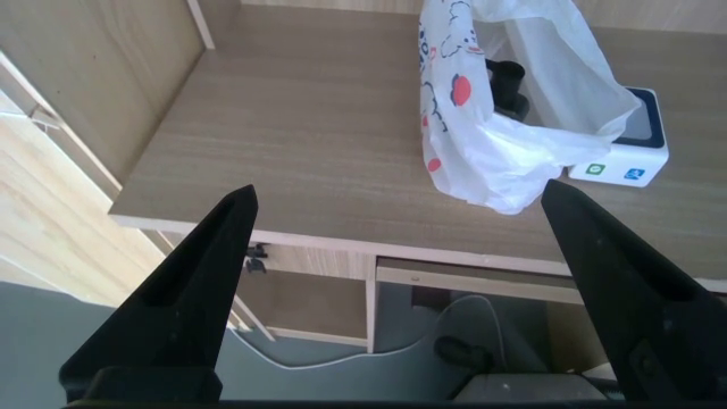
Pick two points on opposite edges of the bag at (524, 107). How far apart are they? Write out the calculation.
Actual size ≈ 22.4 cm
Edge pixels: (420, 107), (638, 107)
Size in the image = 638 − 420 = 218 px
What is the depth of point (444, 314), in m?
1.081
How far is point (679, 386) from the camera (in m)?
0.074
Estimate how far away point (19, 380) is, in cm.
106.1
